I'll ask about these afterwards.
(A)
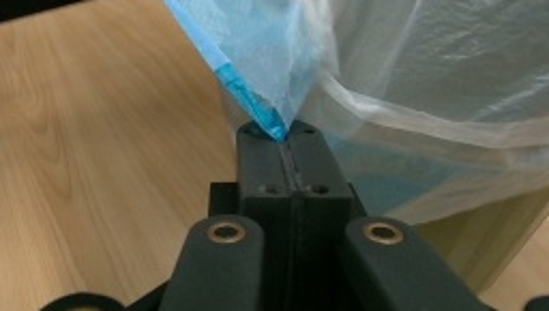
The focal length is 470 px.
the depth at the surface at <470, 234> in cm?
22.3 cm
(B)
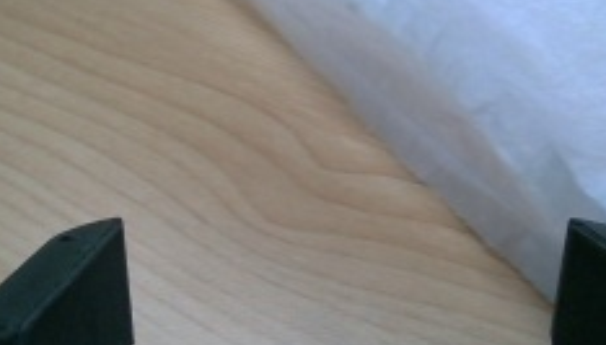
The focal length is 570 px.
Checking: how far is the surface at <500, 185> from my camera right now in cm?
16.0 cm
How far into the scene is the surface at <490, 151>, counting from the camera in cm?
16.8 cm
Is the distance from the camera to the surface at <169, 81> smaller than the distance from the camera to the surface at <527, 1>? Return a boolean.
true
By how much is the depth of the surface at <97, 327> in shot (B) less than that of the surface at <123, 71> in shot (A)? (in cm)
33.3 cm
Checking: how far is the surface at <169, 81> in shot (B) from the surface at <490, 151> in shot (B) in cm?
10.6 cm
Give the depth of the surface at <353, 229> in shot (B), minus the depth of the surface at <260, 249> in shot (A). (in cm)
8.5 cm
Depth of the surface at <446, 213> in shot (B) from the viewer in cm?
15.5 cm
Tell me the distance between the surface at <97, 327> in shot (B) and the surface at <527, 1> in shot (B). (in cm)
20.2 cm
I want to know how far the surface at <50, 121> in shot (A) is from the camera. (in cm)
36.2 cm
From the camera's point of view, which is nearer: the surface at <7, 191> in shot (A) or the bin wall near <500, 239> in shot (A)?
the bin wall near <500, 239> in shot (A)
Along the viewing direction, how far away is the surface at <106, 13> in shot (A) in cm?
50.6 cm
